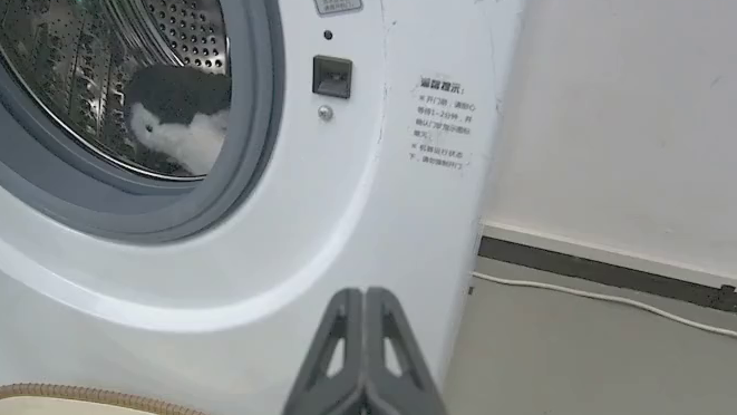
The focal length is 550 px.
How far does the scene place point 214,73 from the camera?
1.933 ft

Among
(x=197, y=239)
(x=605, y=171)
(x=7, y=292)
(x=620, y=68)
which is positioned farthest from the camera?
(x=605, y=171)

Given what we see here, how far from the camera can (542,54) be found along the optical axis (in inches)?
30.45

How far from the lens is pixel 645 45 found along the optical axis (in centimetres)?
72.9

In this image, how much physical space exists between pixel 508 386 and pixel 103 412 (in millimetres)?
512

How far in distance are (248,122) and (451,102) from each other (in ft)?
0.44

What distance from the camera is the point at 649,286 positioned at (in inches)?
34.54

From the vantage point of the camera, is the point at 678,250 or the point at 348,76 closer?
the point at 348,76

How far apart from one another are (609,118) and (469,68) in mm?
592

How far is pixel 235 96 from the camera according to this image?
340mm

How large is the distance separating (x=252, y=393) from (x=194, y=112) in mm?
303

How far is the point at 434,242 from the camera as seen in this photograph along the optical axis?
1.074ft

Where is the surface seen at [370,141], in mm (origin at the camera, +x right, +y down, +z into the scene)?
(0, -38, 324)

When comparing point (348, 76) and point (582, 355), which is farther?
point (582, 355)

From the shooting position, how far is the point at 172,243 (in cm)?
43.5

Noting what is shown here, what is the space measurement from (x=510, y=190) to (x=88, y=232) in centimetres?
63.5

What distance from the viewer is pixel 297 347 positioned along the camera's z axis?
1.359 feet

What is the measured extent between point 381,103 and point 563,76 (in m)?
0.56

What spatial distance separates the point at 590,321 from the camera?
2.763 ft

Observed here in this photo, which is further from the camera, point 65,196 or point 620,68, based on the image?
point 620,68

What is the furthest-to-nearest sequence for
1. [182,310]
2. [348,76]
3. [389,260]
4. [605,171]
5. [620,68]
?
[605,171] > [620,68] > [182,310] > [389,260] > [348,76]

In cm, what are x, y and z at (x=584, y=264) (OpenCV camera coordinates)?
(35.4, 9.5, 90.1)

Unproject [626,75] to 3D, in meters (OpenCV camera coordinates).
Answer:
(0.341, -0.174, 0.754)
